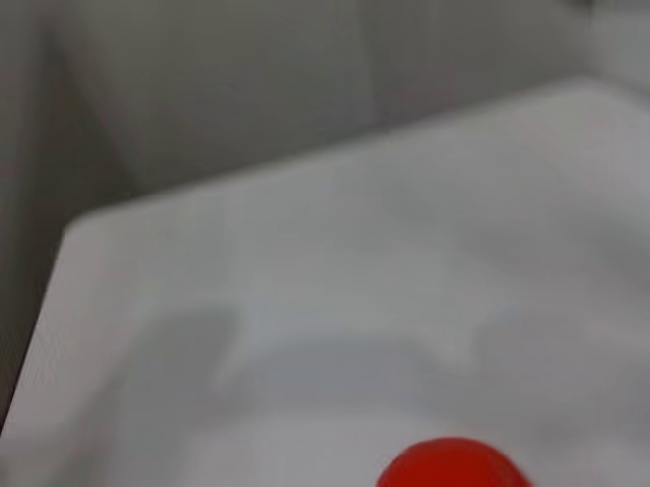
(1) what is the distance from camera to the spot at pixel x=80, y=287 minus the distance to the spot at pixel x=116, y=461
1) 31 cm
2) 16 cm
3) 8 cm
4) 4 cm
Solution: 2) 16 cm
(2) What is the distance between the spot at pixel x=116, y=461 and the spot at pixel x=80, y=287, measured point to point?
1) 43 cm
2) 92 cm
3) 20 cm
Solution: 3) 20 cm
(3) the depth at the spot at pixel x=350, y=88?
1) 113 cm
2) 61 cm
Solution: 1) 113 cm
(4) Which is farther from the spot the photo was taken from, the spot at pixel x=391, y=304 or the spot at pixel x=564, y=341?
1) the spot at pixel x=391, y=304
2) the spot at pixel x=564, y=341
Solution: 1) the spot at pixel x=391, y=304
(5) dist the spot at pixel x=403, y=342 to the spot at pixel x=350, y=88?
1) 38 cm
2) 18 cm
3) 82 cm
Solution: 3) 82 cm
